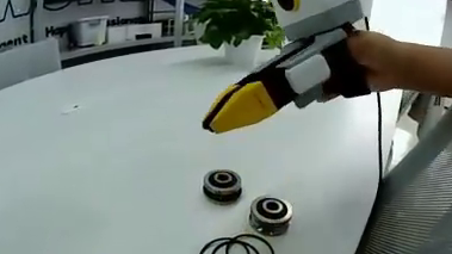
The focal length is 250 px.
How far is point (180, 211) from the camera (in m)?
0.25
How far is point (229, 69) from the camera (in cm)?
84.6
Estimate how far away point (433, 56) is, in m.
0.22
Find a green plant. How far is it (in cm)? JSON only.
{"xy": [233, 19], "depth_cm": 80.7}
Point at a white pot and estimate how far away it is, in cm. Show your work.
Position in the image: (243, 55)
Edge pixels: (224, 53), (259, 53)
Size in the image = 259 - 224 = 35 px
Physical size ~ 13.5 cm
Distance = focal length * physical size / size in the image = 250 * 13.5 / 35 = 96.4 cm
